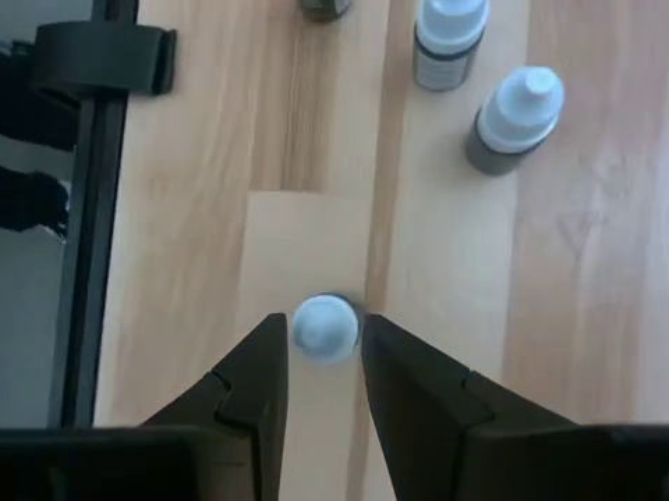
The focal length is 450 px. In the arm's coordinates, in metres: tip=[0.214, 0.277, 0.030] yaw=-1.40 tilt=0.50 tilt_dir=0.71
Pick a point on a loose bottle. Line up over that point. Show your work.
Loose bottle: pixel (325, 327)
Where the gripper would land: (338, 321)
Error right in the image: about -0.003 m
Error up in the image: about -0.001 m
Image right, in the arm's axes = (cos(yaw), sin(yaw)) = (cos(-1.40), sin(-1.40)) = (0.170, -0.985)
Image up, in the arm's axes = (-sin(yaw), cos(yaw)) = (0.985, 0.170)
Move = error right * image right + error up * image up = -0.003 * (0.170, -0.985) + (-0.001) * (0.985, 0.170) = (-0.001, 0.003) m
New position = tip + move = (0.214, 0.277) + (-0.001, 0.003) = (0.213, 0.280) m
Distance to move = sqrt((-0.001)^2 + 0.003^2) = 0.003 m
Lined up already (within 0.02 m)? 0.003 < 0.02, so yes
